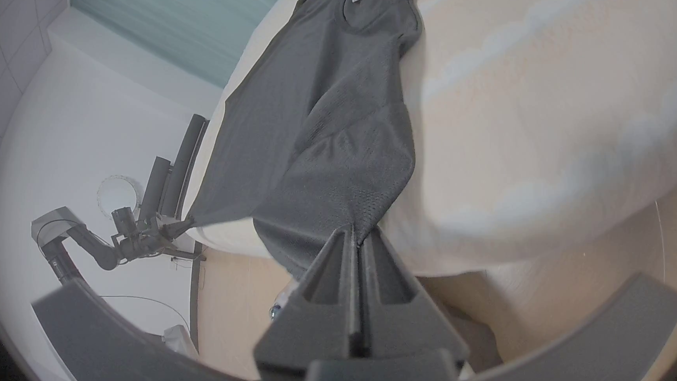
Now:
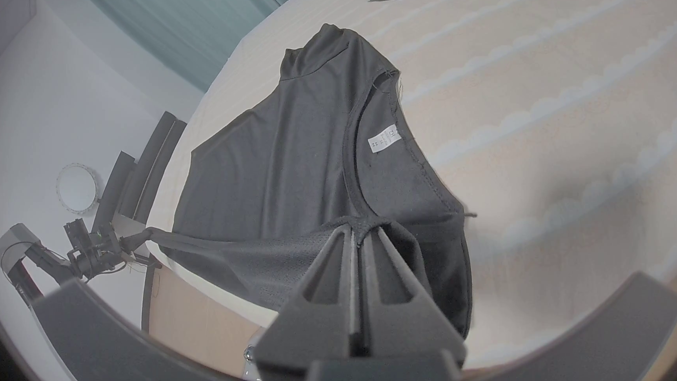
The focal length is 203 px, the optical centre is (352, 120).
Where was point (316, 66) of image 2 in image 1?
[311, 10]
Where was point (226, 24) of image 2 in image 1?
[236, 20]
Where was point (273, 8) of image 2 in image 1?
out of view
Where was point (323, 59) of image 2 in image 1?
[317, 3]
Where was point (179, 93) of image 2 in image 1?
[204, 95]
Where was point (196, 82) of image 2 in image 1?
[218, 82]
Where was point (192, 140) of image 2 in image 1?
[216, 122]
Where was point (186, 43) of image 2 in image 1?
[201, 46]
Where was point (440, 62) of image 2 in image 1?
out of view
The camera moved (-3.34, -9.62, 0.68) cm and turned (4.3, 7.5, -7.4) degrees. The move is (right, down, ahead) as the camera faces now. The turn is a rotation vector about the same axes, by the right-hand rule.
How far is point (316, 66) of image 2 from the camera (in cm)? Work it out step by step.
Same point in image 1: (311, 10)
Lens distortion: too large to triangulate
Depth ≈ 34.9 cm
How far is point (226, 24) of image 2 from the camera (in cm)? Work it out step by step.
Same point in image 1: (236, 20)
Lens distortion: too large to triangulate
Depth ≈ 155.2 cm
